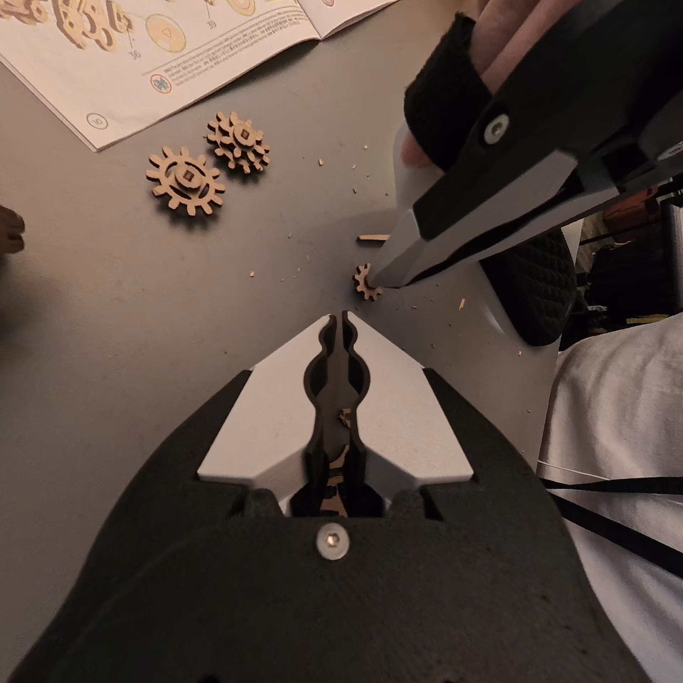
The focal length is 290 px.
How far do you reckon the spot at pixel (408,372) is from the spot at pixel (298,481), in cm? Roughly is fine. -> 5 cm
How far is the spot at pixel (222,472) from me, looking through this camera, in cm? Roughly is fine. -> 7 cm
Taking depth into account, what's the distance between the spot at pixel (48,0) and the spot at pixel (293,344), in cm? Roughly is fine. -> 16 cm
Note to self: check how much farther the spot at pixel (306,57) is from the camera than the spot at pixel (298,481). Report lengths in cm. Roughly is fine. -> 10 cm
